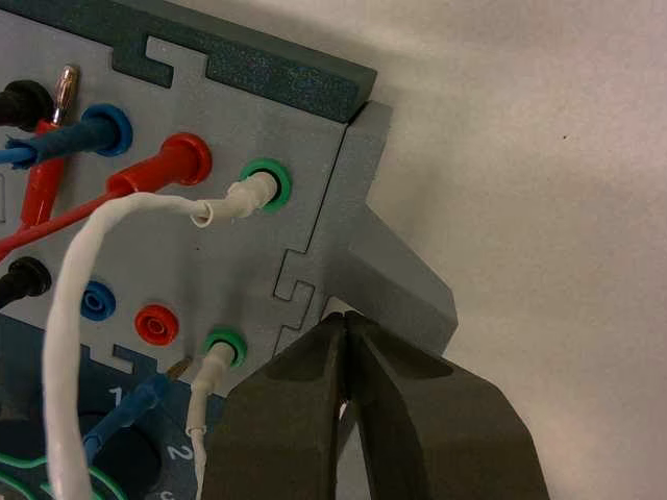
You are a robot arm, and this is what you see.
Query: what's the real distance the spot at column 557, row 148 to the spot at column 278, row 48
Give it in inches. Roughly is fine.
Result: It comes to 3 in.
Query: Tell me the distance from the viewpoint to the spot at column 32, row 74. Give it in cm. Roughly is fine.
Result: I'd say 12 cm.
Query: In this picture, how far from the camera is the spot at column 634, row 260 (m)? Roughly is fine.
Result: That's 0.13 m.
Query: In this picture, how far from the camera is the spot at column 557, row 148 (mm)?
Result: Somewhere near 123 mm.
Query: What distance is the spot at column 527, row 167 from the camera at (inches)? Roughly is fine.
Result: Around 5 in.
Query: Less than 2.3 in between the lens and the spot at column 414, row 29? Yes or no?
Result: No
